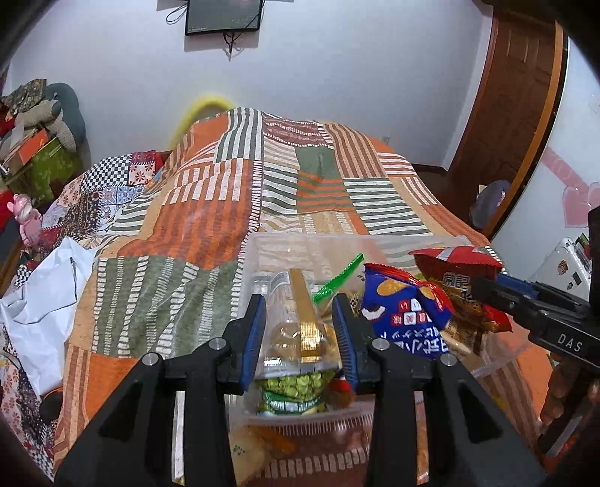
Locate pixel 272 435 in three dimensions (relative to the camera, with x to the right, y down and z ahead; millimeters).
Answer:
(-21, 148, 129)

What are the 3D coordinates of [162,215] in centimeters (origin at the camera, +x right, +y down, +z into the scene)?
(-24.1, -4.7, 34.8)

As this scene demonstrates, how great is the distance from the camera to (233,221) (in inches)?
13.97

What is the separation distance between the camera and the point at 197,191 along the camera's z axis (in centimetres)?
38.1

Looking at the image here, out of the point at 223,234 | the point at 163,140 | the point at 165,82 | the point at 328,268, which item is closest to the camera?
the point at 328,268

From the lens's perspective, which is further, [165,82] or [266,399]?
[165,82]

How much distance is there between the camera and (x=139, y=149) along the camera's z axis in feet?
3.651

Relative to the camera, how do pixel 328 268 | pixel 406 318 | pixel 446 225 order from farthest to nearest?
pixel 446 225 → pixel 328 268 → pixel 406 318

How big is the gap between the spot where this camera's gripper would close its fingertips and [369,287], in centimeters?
5.9

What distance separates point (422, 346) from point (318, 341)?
0.068 m

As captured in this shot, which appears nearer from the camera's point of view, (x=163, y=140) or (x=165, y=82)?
(x=165, y=82)

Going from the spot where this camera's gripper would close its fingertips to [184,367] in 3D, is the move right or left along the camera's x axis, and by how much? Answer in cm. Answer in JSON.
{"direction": "left", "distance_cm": 4.1}

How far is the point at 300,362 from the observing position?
0.422ft

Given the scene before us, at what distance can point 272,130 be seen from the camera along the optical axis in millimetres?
530

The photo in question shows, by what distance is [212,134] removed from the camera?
0.527 meters

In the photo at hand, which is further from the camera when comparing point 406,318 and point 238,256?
point 238,256

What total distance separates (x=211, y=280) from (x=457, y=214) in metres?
1.910

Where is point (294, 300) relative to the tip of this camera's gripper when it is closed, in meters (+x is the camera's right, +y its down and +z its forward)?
(-0.004, 0.005, 0.022)

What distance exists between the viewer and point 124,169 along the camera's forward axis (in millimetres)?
619

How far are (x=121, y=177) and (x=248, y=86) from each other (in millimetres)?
892

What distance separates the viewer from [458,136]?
5.430ft

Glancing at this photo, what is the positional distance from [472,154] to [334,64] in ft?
4.777

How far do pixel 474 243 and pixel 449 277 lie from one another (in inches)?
10.02

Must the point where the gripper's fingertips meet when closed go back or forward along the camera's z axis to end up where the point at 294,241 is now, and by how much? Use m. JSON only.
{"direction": "forward", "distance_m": 0.084}

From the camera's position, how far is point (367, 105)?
1.369 meters

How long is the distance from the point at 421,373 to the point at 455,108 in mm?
2325

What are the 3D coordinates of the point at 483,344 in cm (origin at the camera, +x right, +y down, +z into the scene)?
(16.4, 9.2, 14.2)
